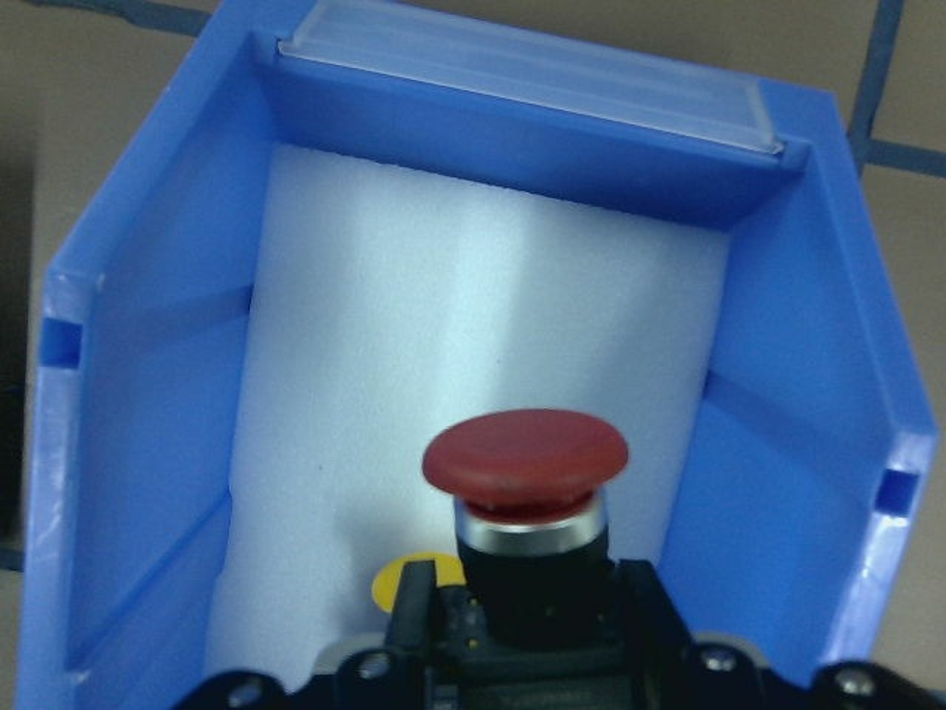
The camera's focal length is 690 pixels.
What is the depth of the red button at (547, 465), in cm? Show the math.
Physical size ≈ 4.1 cm
Edges: (423, 465), (625, 465)
Size in pixels = 625 - 423 = 202 px
Distance from the camera = focal length × physical size / size in pixels = 690 × 4.1 / 202 = 14.0 cm
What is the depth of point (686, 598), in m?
0.247
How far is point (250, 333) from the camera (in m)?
0.258
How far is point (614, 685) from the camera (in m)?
0.106
